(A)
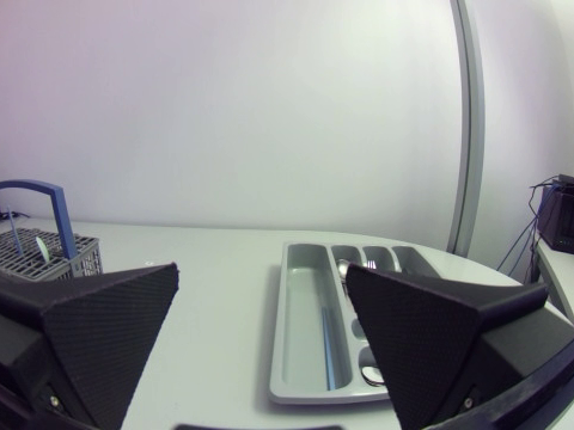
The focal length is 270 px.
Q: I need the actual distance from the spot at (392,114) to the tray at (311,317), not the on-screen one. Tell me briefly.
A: Straight line: 26.5 inches.
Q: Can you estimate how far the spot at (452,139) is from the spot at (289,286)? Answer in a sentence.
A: I get 30.6 inches.
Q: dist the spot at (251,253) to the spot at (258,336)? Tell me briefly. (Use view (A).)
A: About 11.7 inches apart.
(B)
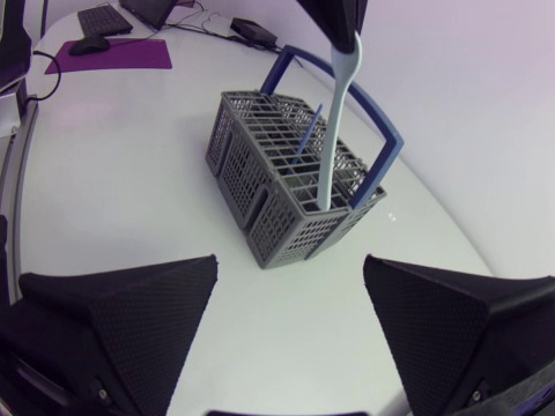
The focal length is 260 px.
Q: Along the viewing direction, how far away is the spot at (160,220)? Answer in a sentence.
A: The spot at (160,220) sits about 12.1 inches away.
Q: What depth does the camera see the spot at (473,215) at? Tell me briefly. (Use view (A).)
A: Looks like 23.9 inches.
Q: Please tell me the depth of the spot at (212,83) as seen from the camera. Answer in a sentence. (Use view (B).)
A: It's about 22.8 inches away.
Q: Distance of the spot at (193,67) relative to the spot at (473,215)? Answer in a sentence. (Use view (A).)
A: They're about 35.1 inches apart.
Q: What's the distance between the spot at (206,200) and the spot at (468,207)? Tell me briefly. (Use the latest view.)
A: Approximately 26.4 inches.
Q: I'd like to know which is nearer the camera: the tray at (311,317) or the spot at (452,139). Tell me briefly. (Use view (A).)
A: Going with the tray at (311,317).
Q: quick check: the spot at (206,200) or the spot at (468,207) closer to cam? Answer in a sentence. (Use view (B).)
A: It's the spot at (206,200).
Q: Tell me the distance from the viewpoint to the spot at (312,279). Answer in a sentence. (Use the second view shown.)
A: Its depth is about 13.4 inches.
